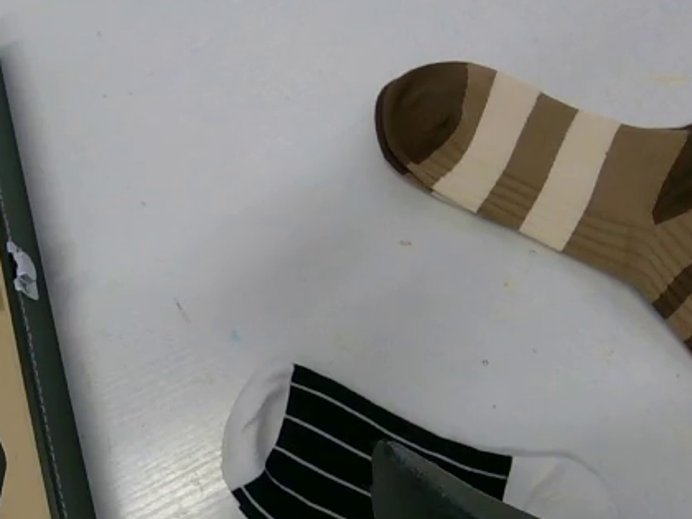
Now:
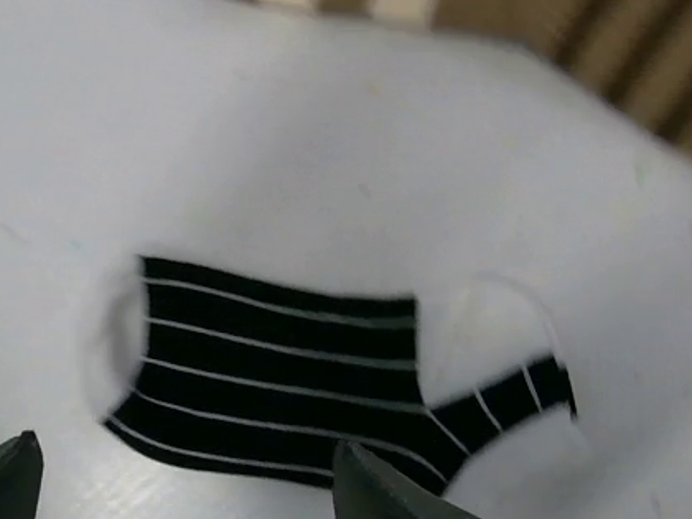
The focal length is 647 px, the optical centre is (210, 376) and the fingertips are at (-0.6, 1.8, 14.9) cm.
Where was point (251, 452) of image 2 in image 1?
out of view
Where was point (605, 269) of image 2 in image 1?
[664, 475]
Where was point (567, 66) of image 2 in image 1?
[665, 315]
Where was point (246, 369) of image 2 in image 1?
[357, 478]
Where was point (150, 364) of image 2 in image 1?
[277, 452]
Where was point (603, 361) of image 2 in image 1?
out of view
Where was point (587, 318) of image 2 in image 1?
[643, 509]
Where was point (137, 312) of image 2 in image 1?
[281, 408]
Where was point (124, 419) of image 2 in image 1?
[252, 493]
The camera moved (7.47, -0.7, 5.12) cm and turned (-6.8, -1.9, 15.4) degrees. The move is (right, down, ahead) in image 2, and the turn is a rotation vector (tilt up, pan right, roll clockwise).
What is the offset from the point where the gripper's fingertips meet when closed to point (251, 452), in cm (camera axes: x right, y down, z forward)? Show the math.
In image 1: out of view, so can't triangulate
Estimated depth ≈ 27.1 cm
Right of the camera = (x - centre x) × depth / focal length = (251 - 210) × 27.1 / 647 = 1.7 cm
Down from the camera = (y - centre y) × depth / focal length = (452 - 376) × 27.1 / 647 = 3.2 cm
From the fingertips = (right, down, depth) - fingertips = (1.7, 3.2, 27.1) - (-0.6, 1.8, 14.9) = (2.3, 1.4, 12.2) cm
Between the fingers? no
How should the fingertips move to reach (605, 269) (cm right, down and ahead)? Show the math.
In image 1: (664, 475)
Lens distortion: small
Corrected for the turn = (664, 475) rotated by (6.8, 1.9, -15.4) degrees = (697, 270)
Parallax in x = 697 - 605 = 92 px
Pixels from centre = 697 - 210 = 487 px
Depth = (focal length × move right - pixels from centre × move ahead) / parallax = (647 × 7.47 - 487 × 5.12) / 92 = (4833.09 - 2493.44) / 92 = 2339.65 / 92 = 25.4 cm
Right of the camera ≈ 15.7 cm
Down from the camera ≈ -4.3 cm
From the fingertips = (right, down, depth) - fingertips = (15.7, -4.3, 25.4) - (-0.6, 1.8, 14.9) = (16.3, -6.1, 10.5) cm
Between the fingers? no
